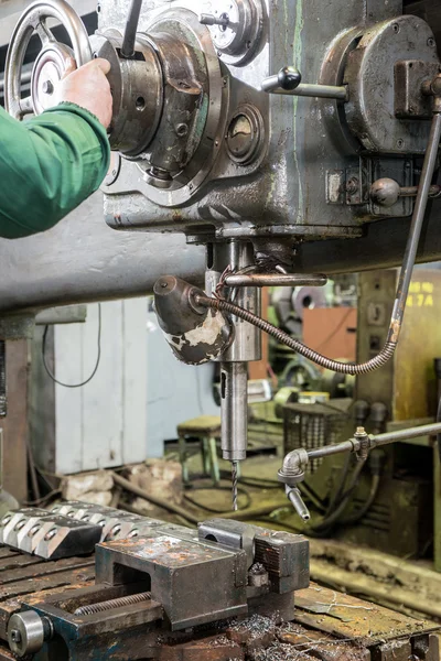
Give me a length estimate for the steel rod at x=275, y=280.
I'd say 0.6 feet.
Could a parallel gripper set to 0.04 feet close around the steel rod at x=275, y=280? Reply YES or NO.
NO
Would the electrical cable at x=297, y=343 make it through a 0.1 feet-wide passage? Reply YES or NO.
YES
